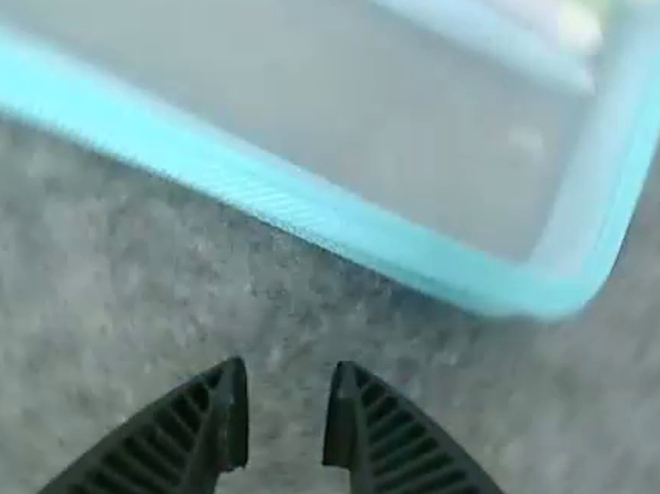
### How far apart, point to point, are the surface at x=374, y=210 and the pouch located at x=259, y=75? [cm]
4.3 cm or so.

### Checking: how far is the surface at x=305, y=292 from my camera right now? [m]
It's 0.168 m away.

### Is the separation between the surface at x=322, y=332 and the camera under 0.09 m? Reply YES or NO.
NO.

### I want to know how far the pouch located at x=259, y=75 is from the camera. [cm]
Looks like 16.5 cm.

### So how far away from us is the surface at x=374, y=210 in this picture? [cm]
It's about 15.4 cm away.

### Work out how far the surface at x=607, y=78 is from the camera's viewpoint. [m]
Close to 0.200 m.

